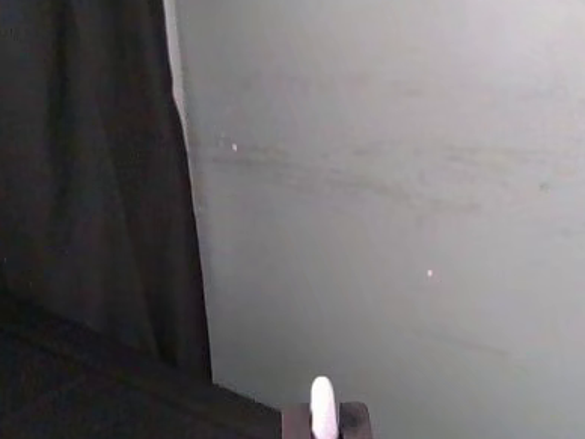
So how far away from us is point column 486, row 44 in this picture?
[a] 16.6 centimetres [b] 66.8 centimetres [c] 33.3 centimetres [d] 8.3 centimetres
[b] 66.8 centimetres
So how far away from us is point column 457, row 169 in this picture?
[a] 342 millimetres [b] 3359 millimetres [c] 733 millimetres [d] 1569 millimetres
[c] 733 millimetres
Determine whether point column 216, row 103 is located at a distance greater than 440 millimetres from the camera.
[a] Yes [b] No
[a] Yes
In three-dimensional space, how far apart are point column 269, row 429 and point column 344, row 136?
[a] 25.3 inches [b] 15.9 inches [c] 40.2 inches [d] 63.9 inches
[b] 15.9 inches
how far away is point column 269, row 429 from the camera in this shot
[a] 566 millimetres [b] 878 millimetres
[a] 566 millimetres
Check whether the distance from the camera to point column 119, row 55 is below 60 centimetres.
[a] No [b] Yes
[a] No
